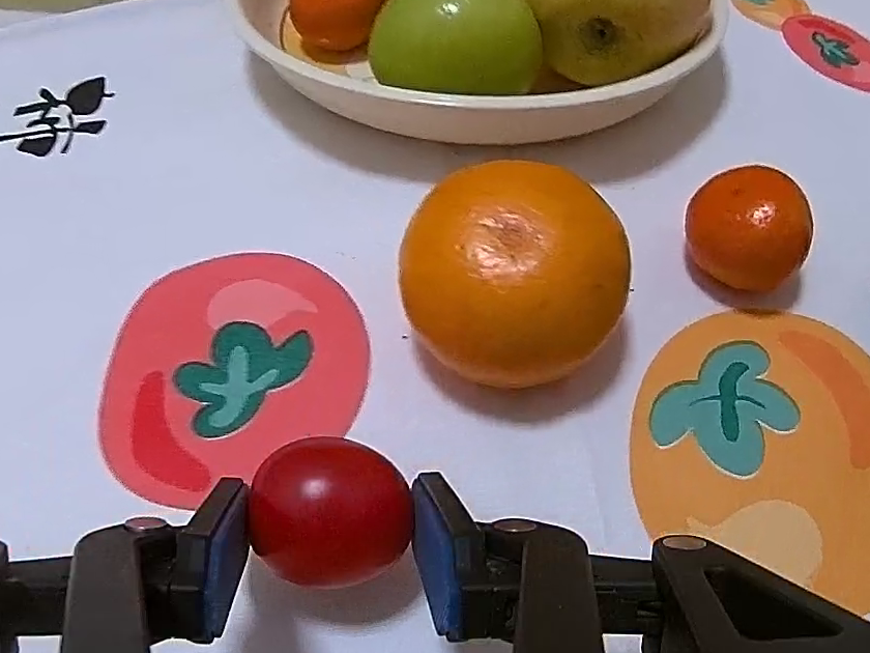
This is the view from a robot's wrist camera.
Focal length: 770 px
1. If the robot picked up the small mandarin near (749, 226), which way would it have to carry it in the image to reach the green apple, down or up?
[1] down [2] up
[2] up
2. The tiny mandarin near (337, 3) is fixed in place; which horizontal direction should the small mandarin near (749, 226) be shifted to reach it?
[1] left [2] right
[1] left
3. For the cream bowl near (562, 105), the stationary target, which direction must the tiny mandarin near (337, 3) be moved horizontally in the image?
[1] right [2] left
[1] right
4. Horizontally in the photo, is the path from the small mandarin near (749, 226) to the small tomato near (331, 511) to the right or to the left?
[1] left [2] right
[1] left
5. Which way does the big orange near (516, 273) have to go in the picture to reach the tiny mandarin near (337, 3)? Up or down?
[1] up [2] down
[1] up
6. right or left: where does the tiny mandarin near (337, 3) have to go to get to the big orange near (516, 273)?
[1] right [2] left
[1] right
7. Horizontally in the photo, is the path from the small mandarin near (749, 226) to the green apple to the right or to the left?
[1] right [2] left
[2] left
